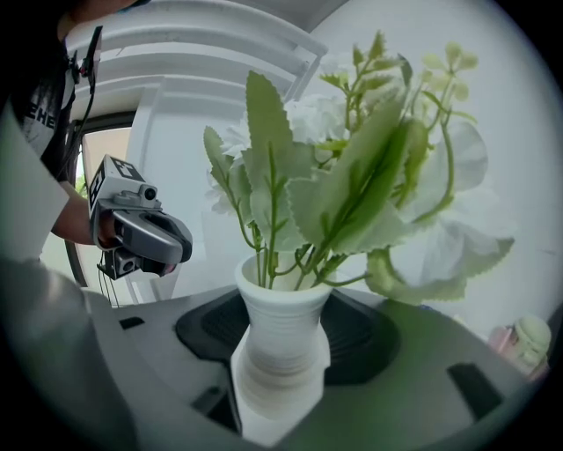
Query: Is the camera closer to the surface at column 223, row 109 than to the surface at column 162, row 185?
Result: No.
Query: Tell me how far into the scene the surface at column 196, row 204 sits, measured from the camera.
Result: I'd estimate 0.735 m.
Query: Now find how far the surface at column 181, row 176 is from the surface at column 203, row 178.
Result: Looks like 0.137 m.
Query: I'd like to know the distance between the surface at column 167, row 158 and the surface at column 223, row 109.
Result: About 0.502 m, straight-line.
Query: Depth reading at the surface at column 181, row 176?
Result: Estimated at 0.664 m.
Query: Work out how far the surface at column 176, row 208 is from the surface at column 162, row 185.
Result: roughly 0.166 m
